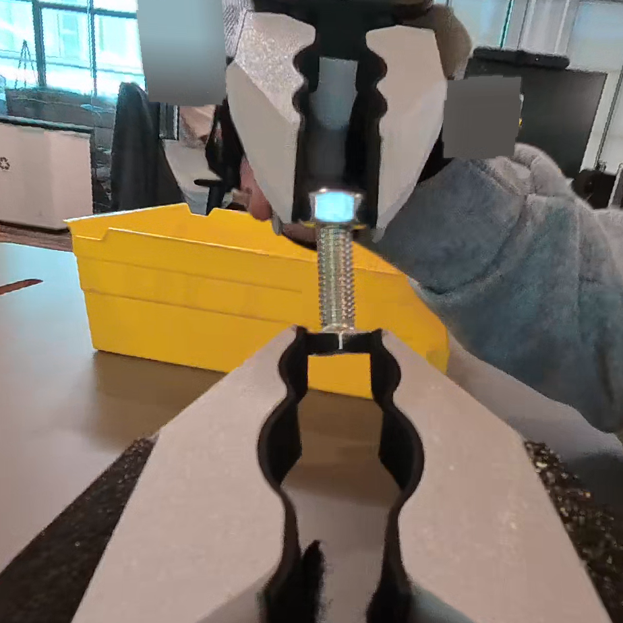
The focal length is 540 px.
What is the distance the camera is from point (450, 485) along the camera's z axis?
0.081 m

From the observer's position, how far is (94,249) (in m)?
0.421

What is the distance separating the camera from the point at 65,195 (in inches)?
174.74

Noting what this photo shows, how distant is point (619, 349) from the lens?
30.8 cm

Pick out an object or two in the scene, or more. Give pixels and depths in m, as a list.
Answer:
- silver bolt [336, 284]: 0.141 m
- hex nut [336, 209]: 0.140 m

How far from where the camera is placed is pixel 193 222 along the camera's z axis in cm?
61.2

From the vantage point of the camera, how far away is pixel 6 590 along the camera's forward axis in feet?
0.219

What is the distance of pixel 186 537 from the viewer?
7.4 centimetres

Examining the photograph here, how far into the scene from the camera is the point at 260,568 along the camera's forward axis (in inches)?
2.69
